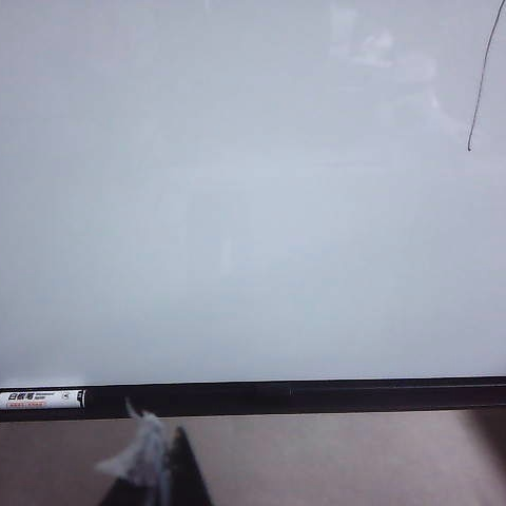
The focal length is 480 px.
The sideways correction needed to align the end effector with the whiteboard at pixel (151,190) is 1.7 inches left.
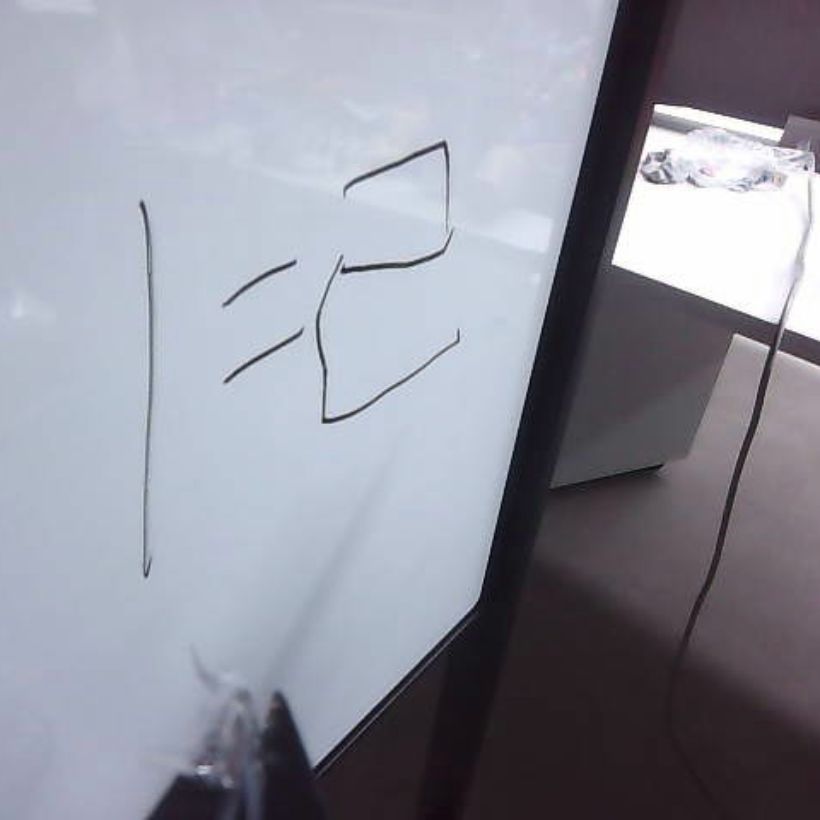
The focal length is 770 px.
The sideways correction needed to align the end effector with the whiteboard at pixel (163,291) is 1.5 inches left.
